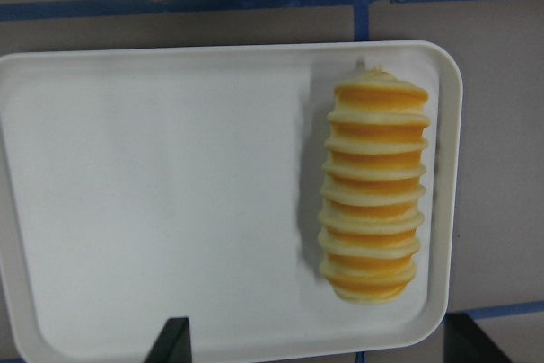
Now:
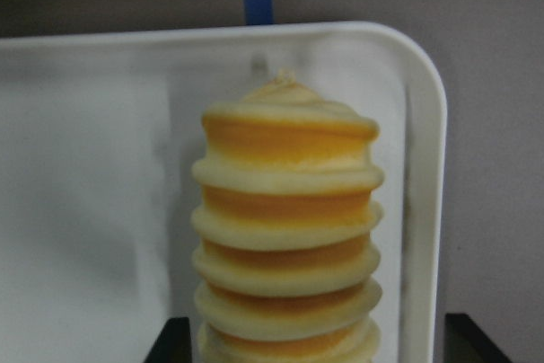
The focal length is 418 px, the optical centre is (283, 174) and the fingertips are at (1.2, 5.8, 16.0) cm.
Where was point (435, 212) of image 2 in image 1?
[455, 148]
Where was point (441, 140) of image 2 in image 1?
[459, 106]
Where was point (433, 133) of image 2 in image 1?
[454, 102]
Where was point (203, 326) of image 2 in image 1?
[325, 206]
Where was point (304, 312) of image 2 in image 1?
[388, 190]
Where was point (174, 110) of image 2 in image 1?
[313, 87]
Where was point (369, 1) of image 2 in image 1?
[420, 29]
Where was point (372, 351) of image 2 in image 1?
[420, 222]
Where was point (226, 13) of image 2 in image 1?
[344, 35]
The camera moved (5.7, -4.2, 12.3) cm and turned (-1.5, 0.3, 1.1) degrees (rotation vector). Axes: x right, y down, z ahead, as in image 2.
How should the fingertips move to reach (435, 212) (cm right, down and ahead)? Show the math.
Match in image 1: (455, 148)
Lens distortion: small
Corrected for the turn = (455, 148) rotated by (1.5, -0.3, -1.1) degrees = (452, 134)
Parallax in y = 134 − 212 = -78 px
Pixels from centre = 134 − 174 = -40 px
Depth = (focal length × move down − pixels from centre × move ahead) ÷ parallax = (418 × (-4.2) − (-40) × 12.3) ÷ (-78) = (-1755.6 − (-492)) ÷ (-78) = -1263.6 ÷ (-78) = 16.2 cm
Right of the camera = (x − centre x) × depth ÷ focal length = (435 − 283) × 16.2 ÷ 418 = 5.9 cm
Down from the camera = (y − centre y) × depth ÷ focal length = (212 − 174) × 16.2 ÷ 418 = 1.5 cm
Offset = (right, down, depth) − fingertips = (5.9, 1.5, 16.2) − (1.2, 5.8, 16.0) = (4.7, -4.3, 0.2) cm
Would the fingertips close on that exact spot? no
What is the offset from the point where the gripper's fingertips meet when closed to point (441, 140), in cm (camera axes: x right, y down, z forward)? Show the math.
Match in image 1: (459, 106)
Lens distortion: small
Corrected for the turn = (459, 106) rotated by (1.5, -0.3, -1.1) degrees = (456, 92)
Parallax in y = 92 − 140 = -48 px
Pixels from centre = 92 − 174 = -82 px
Depth = (focal length × move down − pixels from centre × move ahead) ÷ parallax = (418 × (-4.2) − (-82) × 12.3) ÷ (-48) = (-1755.6 − (-1008.6)) ÷ (-48) = -747 ÷ (-48) = 15.6 cm
Right of the camera = (x − centre x) × depth ÷ focal length = (441 − 283) × 15.6 ÷ 418 = 5.9 cm
Down from the camera = (y − centre y) × depth ÷ focal length = (140 − 174) × 15.6 ÷ 418 = -1.3 cm
Offset = (right, down, depth) − fingertips = (5.9, -1.3, 15.6) − (1.2, 5.8, 16.0) = (4.7, -7.1, -0.4) cm
Would the fingertips close on that exact spot? no
